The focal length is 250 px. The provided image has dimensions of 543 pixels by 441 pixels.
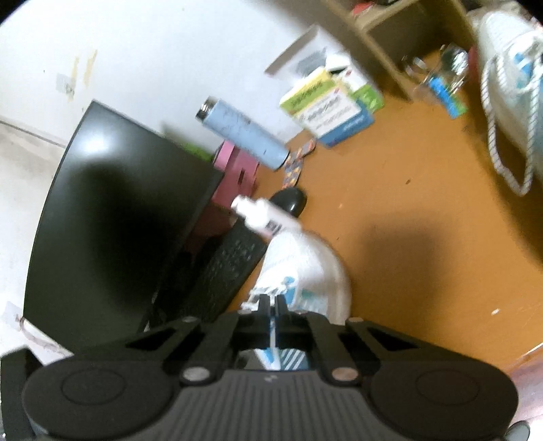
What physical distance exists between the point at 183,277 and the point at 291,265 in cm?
44.8

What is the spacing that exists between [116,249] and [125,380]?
46.3 cm

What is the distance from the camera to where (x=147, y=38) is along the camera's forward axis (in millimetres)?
372

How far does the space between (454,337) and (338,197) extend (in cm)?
24.5

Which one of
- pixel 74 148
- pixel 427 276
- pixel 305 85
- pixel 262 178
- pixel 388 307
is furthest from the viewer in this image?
pixel 262 178

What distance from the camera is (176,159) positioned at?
418 millimetres

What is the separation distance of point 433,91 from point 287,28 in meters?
0.292

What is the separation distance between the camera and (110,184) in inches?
15.68

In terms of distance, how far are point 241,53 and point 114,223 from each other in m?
0.421

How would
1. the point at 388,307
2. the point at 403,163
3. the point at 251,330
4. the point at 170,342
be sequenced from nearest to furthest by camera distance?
the point at 170,342 < the point at 251,330 < the point at 388,307 < the point at 403,163

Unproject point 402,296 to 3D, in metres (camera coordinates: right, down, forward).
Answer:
(0.123, 0.054, 0.211)

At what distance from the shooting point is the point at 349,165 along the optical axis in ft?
1.177

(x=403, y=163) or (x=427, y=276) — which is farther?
(x=403, y=163)

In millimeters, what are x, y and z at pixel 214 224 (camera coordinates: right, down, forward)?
(-132, -34, 589)

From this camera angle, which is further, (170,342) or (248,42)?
(248,42)

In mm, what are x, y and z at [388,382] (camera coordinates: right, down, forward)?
(27, 33, 47)

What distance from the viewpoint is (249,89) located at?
1.605ft

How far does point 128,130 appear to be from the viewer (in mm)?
383

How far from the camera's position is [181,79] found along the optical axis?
473 millimetres

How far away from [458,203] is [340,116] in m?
0.232

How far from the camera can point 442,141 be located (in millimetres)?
232

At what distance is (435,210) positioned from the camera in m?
0.216
